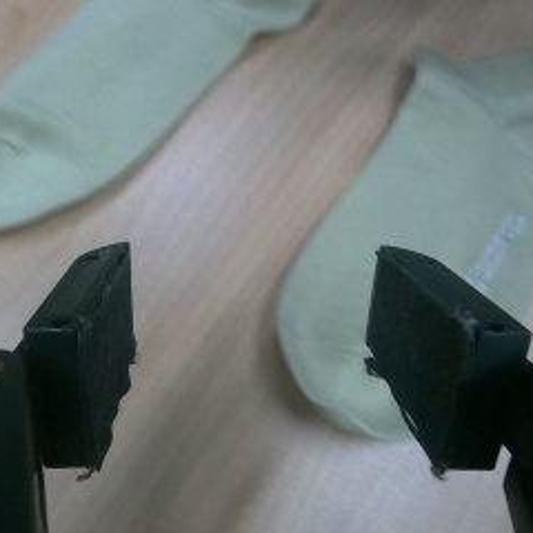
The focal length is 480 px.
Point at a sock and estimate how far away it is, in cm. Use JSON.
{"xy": [498, 149], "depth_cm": 20.2}
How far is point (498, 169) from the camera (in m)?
0.198
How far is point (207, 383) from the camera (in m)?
0.163
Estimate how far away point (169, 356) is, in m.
0.166
